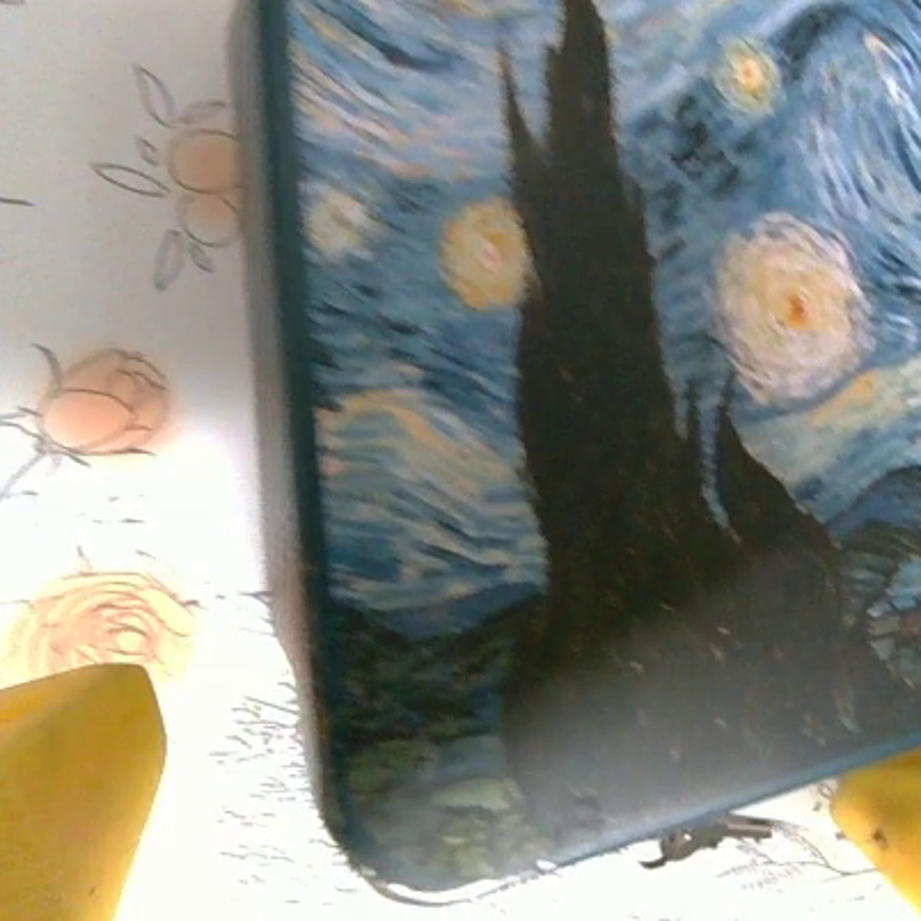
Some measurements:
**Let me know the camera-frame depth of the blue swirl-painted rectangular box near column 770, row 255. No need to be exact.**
0.11 m

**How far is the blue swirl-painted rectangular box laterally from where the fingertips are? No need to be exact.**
Right: 0.02 m

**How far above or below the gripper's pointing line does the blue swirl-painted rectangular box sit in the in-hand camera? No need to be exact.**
Up: 0.04 m

